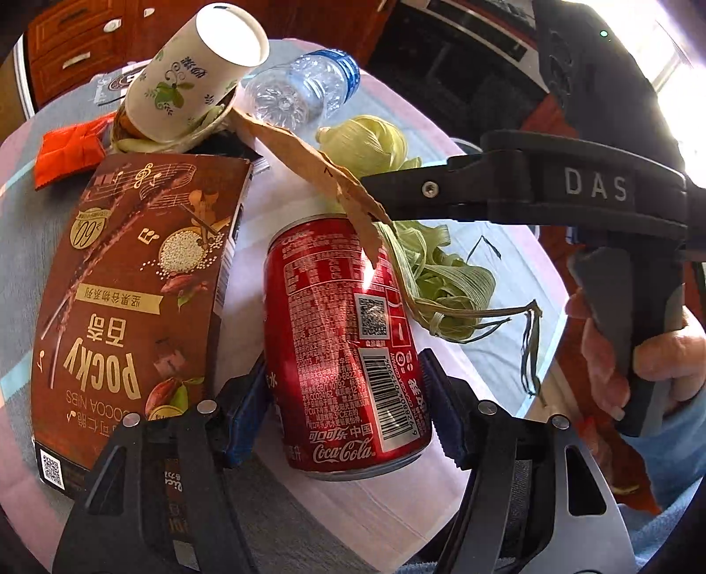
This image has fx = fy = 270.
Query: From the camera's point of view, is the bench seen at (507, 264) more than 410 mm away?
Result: no
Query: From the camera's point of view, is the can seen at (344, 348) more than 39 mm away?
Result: yes
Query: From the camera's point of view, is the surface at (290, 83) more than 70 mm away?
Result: yes
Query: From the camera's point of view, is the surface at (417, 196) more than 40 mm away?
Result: yes
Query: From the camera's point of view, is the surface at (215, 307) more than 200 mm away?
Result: no
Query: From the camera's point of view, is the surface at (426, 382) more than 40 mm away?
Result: yes
